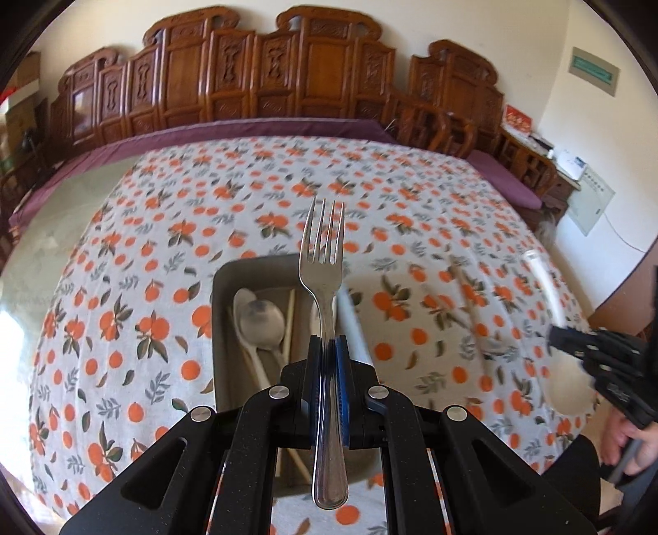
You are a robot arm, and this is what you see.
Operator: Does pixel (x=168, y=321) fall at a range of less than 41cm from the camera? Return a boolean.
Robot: True
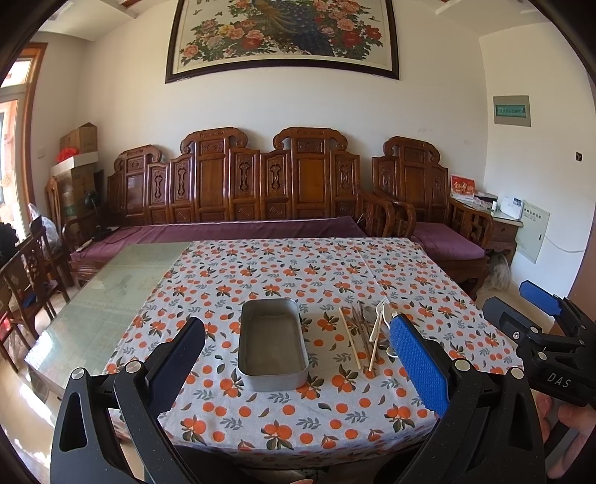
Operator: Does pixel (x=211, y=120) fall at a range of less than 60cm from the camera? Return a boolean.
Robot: False
